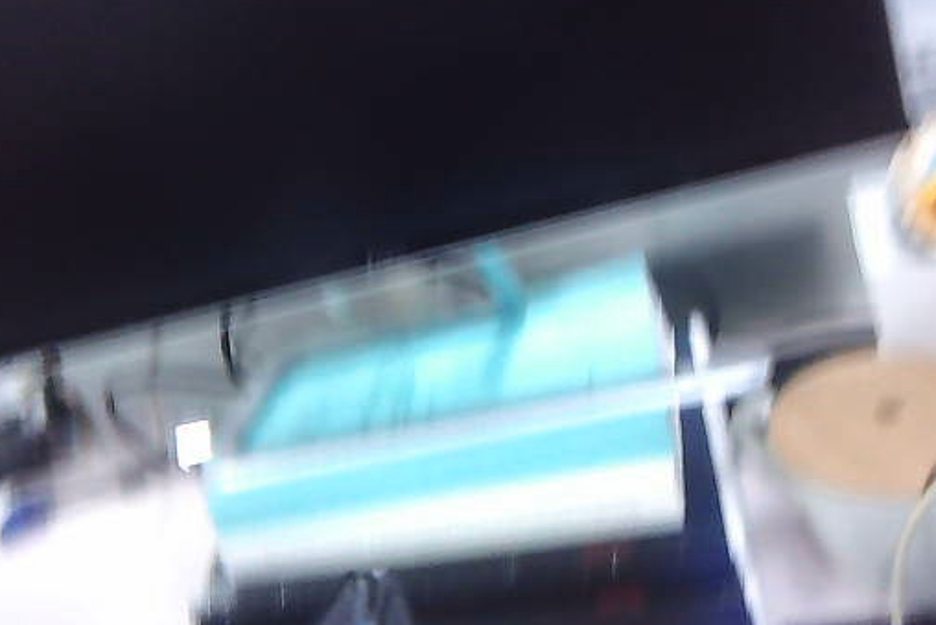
How much further along its pointing direction must the tool tip go to reach the level of the cup at pixel 887,463? (in cm) Format: JSON
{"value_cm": 19.6}

Sideways, where's the cup at pixel 887,463 compared to the fingertips? (in cm) Format: JSON Use signs: + is right.
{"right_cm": 18.6}

